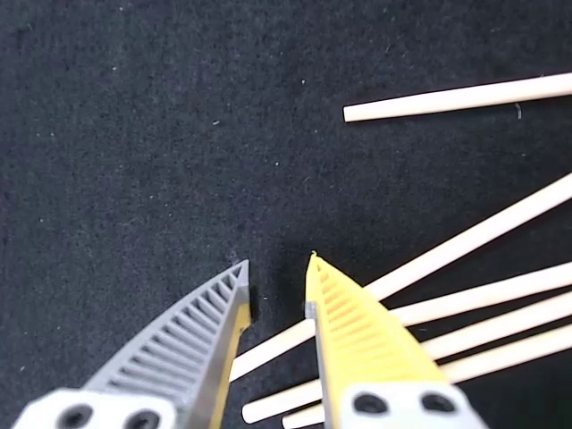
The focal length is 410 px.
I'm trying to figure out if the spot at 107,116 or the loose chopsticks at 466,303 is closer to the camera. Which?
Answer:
The loose chopsticks at 466,303.
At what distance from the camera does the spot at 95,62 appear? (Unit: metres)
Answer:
The spot at 95,62 sits about 0.147 metres away.
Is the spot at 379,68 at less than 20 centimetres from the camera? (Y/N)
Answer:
Y
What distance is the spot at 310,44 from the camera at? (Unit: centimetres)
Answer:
I'd estimate 13.3 centimetres.
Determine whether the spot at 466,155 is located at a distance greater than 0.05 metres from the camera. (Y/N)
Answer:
Y
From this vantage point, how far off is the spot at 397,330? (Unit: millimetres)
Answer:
Its depth is about 95 millimetres.
